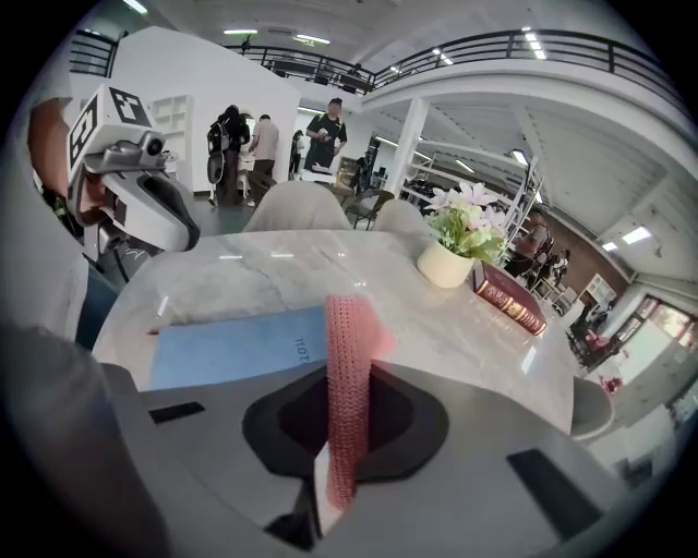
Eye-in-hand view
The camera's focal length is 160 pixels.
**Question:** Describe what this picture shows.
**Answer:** A fisheye view from a gripper shows a pink textured strip held over a marble-look table with a blue notebook, a pot of flowers and a thick dark red book, while people stand in the large room behind.

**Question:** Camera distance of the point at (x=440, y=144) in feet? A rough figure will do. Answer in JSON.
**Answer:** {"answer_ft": 6}

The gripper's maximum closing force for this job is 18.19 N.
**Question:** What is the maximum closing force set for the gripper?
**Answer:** 18.19 N

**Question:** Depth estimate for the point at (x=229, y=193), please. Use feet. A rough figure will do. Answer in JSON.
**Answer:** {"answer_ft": 7}

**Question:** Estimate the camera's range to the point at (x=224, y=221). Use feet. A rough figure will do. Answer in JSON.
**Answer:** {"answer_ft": 6}

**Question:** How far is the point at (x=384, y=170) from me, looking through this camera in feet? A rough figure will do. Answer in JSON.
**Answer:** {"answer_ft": 15}

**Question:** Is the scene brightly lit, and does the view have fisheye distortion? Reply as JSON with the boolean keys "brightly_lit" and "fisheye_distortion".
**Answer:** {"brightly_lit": true, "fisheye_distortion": true}

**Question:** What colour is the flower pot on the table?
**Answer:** The flower pot is cream.

